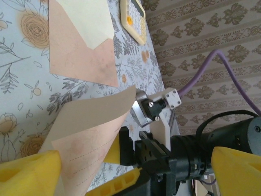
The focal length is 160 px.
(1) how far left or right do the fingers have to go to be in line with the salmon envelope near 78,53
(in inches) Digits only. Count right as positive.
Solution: -3.5
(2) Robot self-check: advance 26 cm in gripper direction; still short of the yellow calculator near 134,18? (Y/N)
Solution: Y
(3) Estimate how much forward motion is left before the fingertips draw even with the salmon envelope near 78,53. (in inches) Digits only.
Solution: 7.5
